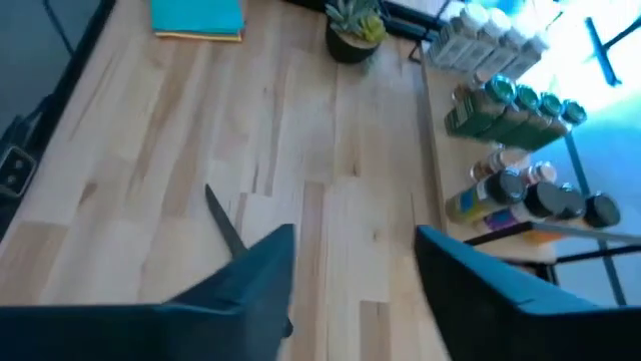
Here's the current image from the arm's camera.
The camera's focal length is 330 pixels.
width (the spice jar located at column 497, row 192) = 4.1 centimeters.
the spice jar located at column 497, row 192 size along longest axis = 10.8 centimeters.
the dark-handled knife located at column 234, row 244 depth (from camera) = 40.1 centimeters.
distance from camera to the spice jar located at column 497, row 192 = 38.6 centimeters.
